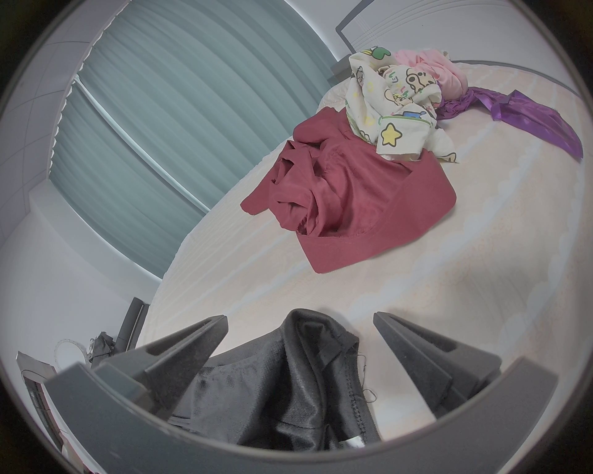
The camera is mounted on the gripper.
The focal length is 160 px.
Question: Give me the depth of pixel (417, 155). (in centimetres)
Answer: 11.7 centimetres

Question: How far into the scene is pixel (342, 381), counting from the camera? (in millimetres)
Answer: 86 millimetres

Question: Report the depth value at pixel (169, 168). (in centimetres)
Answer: 120.5 centimetres

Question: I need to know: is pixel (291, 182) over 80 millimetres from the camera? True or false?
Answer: true

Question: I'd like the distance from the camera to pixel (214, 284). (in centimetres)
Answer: 31.4 centimetres

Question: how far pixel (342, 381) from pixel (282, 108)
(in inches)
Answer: 62.0 inches

